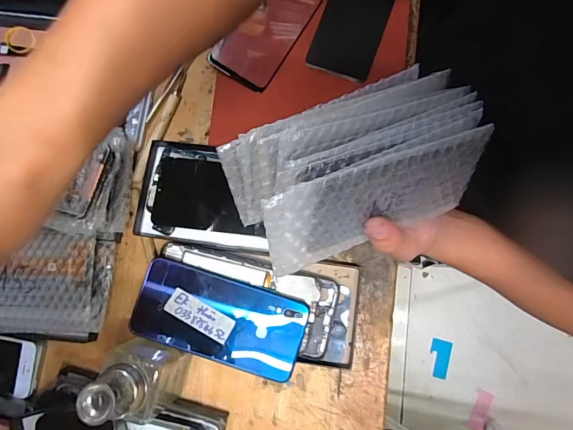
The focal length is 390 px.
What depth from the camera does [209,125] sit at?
1.398 ft

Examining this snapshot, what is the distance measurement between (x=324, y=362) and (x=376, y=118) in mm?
234

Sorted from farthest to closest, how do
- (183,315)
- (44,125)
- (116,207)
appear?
(116,207), (183,315), (44,125)

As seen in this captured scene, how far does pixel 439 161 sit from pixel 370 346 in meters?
0.200

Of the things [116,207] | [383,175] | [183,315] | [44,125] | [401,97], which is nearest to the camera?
[44,125]

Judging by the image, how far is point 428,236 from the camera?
1.060 feet

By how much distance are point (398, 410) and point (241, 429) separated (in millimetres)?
764

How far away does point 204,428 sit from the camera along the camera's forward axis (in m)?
0.362

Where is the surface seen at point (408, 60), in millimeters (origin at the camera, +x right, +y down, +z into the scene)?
(132, -167, 414)

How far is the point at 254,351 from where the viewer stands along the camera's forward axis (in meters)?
0.356

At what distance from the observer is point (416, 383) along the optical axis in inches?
39.68

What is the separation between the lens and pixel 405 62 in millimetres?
413

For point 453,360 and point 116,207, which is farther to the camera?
point 453,360

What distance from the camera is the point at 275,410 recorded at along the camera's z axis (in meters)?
0.378

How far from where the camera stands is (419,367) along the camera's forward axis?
3.320ft

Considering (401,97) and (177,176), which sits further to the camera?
(177,176)

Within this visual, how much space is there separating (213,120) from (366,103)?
0.196m

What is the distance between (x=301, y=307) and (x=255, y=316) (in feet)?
0.144

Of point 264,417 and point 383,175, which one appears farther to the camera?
point 264,417

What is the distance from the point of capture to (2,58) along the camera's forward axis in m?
0.388

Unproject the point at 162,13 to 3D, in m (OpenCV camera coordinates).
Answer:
(-0.072, -0.117, 0.226)

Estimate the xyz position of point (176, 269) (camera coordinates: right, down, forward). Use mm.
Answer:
(-103, 51, 366)

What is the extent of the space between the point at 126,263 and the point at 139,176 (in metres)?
0.094
